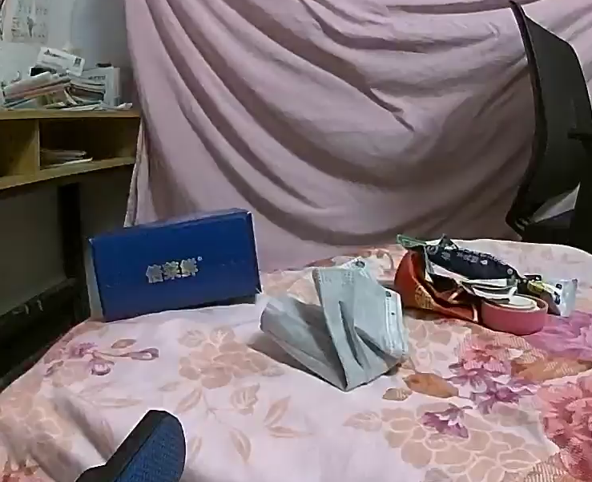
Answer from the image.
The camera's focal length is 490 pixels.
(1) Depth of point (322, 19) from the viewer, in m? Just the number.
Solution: 1.25
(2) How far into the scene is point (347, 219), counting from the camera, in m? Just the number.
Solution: 1.34
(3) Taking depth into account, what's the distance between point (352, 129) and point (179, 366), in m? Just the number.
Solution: 1.07
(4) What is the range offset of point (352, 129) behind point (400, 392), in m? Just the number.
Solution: 1.00
